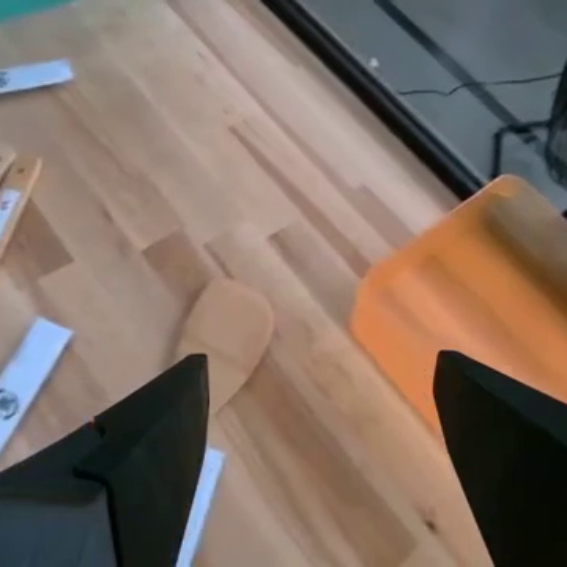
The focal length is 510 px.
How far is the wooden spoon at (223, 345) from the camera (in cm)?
38.1
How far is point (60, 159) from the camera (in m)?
0.420
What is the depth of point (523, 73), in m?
2.012
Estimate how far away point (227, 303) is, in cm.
39.1
